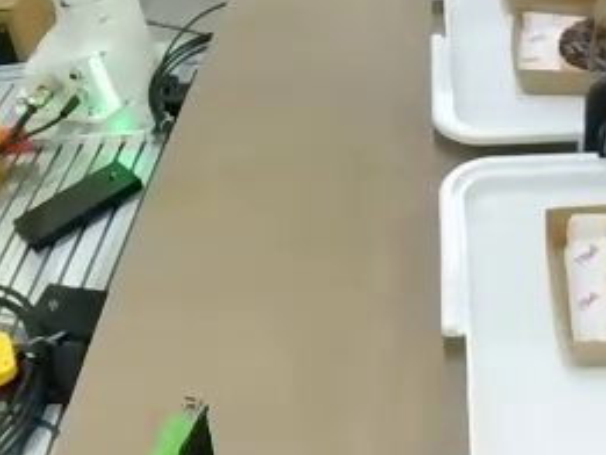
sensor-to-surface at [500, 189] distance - 632 millimetres
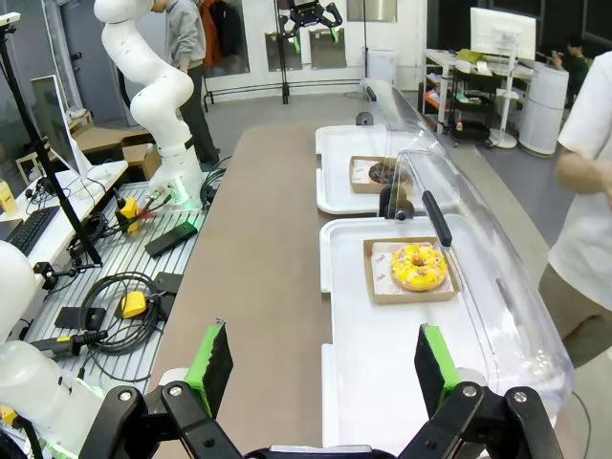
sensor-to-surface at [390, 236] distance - 626 millimetres
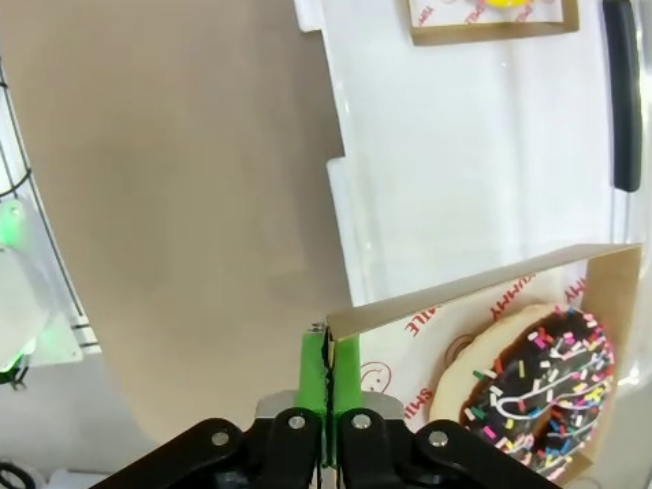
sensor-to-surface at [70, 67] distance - 348 millimetres
